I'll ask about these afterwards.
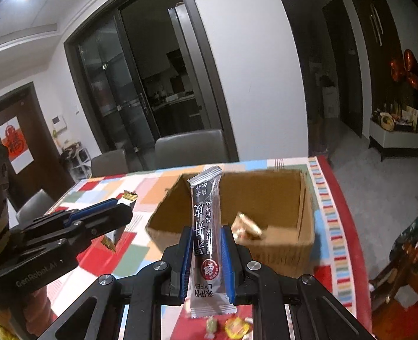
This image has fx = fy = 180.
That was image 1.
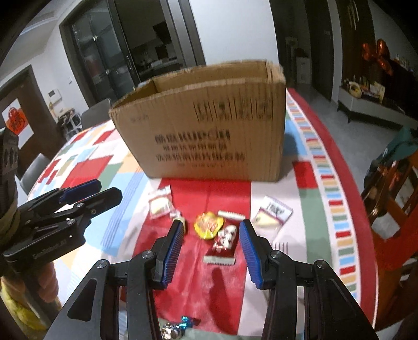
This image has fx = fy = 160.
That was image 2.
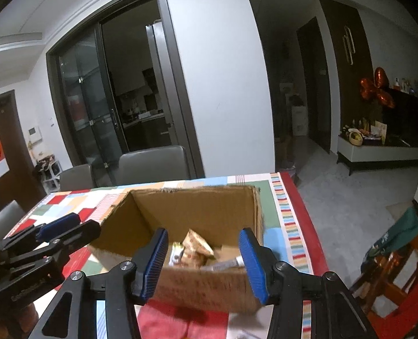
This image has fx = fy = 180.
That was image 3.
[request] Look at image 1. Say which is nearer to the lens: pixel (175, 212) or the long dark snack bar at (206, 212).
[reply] long dark snack bar at (206, 212)
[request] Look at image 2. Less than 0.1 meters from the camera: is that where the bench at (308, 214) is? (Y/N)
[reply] N
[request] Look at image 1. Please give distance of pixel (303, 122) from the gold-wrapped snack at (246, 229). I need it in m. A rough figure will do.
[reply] 1.2
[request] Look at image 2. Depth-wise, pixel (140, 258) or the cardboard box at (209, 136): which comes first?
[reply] pixel (140, 258)
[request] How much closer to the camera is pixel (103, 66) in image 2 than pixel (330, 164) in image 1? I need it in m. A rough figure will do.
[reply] 0.5
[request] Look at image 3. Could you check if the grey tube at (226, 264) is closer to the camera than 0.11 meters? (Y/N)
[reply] N
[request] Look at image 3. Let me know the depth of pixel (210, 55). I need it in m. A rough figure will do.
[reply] 1.1
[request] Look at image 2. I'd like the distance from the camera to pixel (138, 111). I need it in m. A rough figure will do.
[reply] 0.2
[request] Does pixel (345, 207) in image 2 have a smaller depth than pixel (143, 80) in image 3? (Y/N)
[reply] Y
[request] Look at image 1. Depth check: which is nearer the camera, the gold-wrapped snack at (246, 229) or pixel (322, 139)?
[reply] gold-wrapped snack at (246, 229)
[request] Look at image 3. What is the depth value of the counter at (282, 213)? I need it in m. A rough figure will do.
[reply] 0.4
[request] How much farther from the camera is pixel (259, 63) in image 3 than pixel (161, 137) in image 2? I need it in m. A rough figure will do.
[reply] 0.9
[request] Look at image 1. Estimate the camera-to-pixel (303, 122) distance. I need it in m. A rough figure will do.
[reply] 1.2
